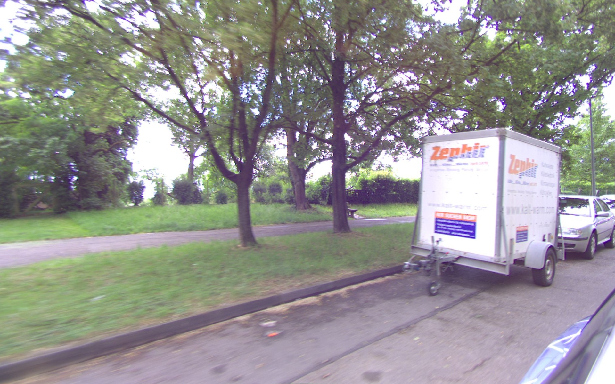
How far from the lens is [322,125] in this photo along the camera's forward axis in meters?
11.8

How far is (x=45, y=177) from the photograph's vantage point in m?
17.8

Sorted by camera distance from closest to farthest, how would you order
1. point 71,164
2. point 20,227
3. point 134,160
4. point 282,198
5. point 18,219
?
point 20,227, point 18,219, point 71,164, point 282,198, point 134,160

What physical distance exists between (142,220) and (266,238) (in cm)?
668

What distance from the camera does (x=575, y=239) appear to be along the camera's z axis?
7.10 m

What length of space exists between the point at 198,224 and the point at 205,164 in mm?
11428

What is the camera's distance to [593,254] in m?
7.31

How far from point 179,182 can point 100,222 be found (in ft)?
26.1

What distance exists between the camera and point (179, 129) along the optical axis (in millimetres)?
7358

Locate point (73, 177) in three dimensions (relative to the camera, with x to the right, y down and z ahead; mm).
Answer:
(-11826, -561, 16378)

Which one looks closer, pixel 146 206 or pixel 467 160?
pixel 467 160

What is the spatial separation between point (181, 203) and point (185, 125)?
470 inches

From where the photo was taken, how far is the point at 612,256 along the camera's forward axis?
7505 millimetres

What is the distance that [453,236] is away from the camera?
5238mm

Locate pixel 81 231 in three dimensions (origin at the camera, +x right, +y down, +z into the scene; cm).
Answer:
(-744, 138, 1066)

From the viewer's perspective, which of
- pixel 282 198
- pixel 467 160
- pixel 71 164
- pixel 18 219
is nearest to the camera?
pixel 467 160

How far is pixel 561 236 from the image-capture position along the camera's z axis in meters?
6.12

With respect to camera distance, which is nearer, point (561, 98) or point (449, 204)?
point (449, 204)

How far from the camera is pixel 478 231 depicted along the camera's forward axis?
4.91 m

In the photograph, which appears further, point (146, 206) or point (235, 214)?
point (146, 206)

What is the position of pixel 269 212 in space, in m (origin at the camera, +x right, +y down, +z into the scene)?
(-1.72, 1.20, 16.20)

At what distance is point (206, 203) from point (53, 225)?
7.96 m

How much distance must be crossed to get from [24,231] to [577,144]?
95.5 ft
